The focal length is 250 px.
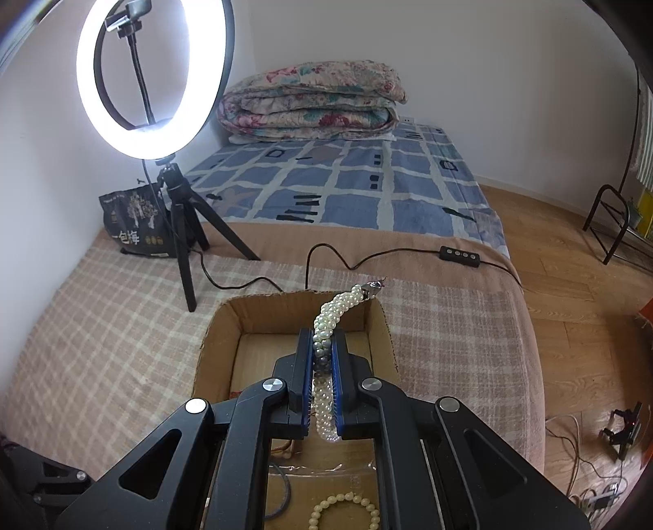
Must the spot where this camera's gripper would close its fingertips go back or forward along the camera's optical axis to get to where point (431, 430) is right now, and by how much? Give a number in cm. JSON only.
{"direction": "back", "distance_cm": 6.7}

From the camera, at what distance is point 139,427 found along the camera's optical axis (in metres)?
0.199

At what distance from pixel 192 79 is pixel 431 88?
1310 millimetres

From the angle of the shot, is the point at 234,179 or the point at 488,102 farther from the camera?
the point at 488,102

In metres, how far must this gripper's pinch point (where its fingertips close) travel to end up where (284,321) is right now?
0.155

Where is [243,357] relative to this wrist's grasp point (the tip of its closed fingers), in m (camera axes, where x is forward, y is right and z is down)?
(0.138, -0.091, 0.063)

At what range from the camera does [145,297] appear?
348mm

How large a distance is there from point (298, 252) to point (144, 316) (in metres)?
0.274

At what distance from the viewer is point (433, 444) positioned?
60 millimetres

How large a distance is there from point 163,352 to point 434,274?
39.5 centimetres

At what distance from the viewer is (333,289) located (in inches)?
13.09

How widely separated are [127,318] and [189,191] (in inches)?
9.34

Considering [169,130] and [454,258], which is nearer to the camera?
[169,130]

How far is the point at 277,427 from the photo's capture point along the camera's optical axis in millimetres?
65

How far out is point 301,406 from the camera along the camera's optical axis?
0.230 feet

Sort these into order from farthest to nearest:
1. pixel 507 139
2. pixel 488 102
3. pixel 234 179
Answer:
pixel 507 139 → pixel 488 102 → pixel 234 179

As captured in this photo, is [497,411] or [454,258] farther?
[454,258]

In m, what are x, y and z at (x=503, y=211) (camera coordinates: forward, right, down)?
(1.036, 0.954, -0.310)

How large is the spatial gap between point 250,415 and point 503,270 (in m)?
0.416

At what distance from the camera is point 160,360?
0.881 ft

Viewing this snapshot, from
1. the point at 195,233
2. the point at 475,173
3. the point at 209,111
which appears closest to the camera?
the point at 209,111

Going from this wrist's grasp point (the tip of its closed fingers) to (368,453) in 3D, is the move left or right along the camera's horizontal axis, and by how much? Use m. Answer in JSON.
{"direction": "right", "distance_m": 0.042}

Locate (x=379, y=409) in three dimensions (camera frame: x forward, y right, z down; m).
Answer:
(0.068, 0.018, 0.043)

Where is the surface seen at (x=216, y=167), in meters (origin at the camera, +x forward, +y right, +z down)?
(0.787, -0.372, -0.369)

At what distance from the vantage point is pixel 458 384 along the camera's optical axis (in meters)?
0.222

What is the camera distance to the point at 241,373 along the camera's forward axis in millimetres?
253

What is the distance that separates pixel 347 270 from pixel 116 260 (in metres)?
0.507
